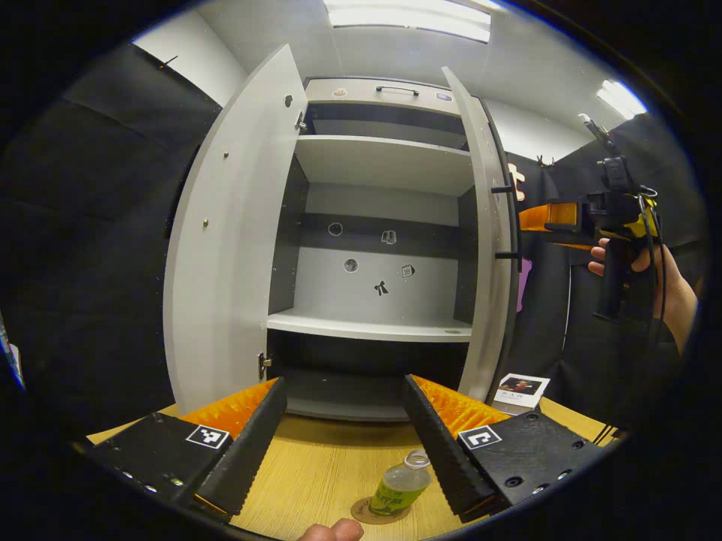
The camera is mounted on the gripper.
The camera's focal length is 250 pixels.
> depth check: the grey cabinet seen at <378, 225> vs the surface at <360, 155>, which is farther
the grey cabinet seen at <378, 225>
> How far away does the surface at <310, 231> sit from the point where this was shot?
0.679 m
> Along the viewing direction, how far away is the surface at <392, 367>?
0.662 m
